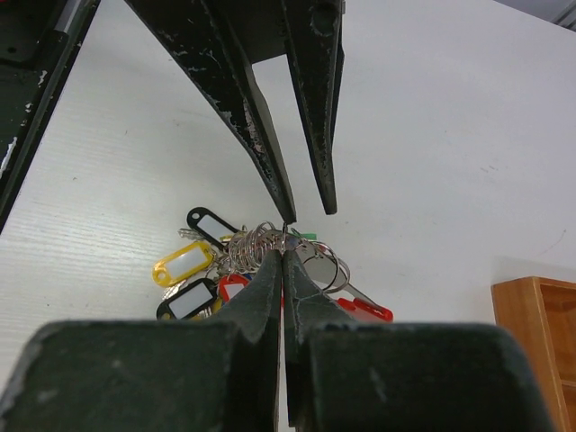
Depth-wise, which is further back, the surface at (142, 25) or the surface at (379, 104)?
the surface at (379, 104)
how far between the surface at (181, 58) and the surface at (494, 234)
about 38.0 cm
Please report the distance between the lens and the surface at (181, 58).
about 10.7 cm
